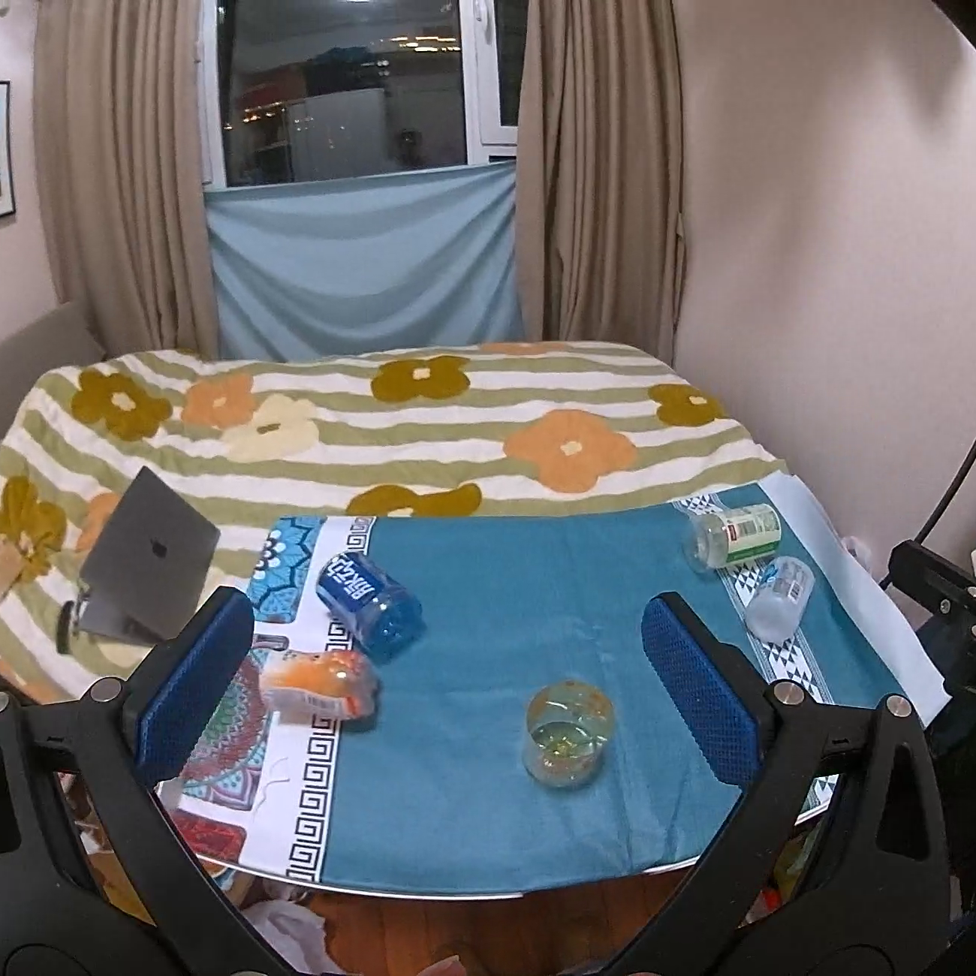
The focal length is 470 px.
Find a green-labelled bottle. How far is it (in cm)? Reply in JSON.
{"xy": [736, 534], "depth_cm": 40.6}
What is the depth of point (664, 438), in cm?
94.5
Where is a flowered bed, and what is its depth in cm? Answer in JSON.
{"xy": [380, 421], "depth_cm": 103.9}
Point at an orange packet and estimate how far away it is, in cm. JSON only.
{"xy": [320, 684], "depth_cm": 30.7}
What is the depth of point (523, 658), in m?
0.377
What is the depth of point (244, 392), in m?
1.159
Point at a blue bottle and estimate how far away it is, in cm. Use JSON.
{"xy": [372, 601], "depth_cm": 36.7}
